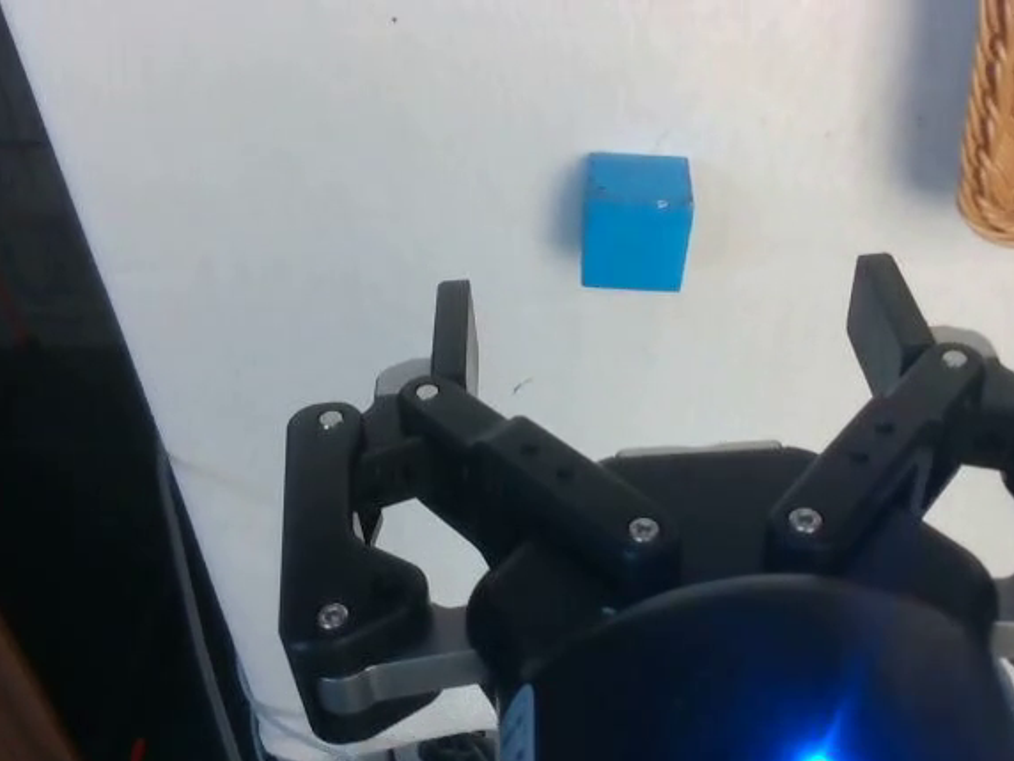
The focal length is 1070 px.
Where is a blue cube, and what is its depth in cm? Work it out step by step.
Location: (635, 220)
Edge pixels: (638, 155), (638, 290)
Span in pixels = 290 − 155 = 135 px
Physical span ≈ 6.7 cm
Distance = focal length × physical span / span in pixels = 1070 × 6.7 / 135 = 53.1 cm
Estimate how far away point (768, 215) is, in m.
0.56
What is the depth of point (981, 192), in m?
0.48
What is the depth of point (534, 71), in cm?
51.6
